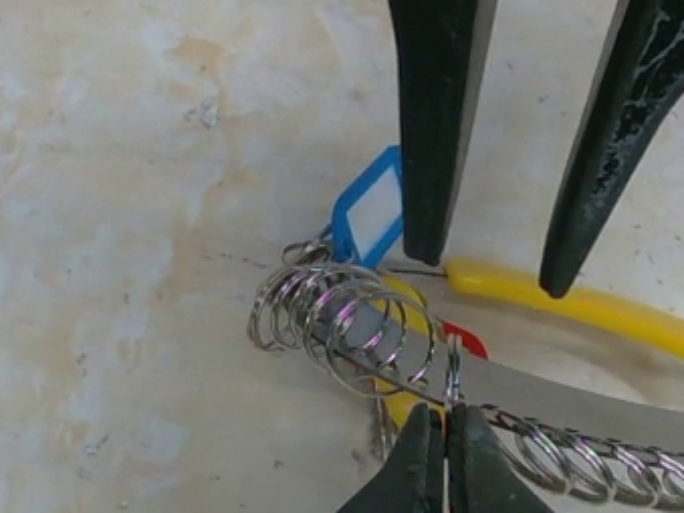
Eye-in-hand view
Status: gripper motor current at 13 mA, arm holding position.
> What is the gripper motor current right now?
The gripper motor current is 13 mA.
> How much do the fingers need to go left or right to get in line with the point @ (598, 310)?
Around 0.041 m to the right.
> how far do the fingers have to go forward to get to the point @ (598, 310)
Looks like 0.065 m.
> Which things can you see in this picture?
Metal rings, a blue-framed tag, yellow and red pieces, a curved grey strip, dark gripper jaws
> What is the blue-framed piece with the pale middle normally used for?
It looks like a key tag, which is normally used to label keys.
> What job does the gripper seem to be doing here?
It seems to be handling metal rings on or beside a curved strip.
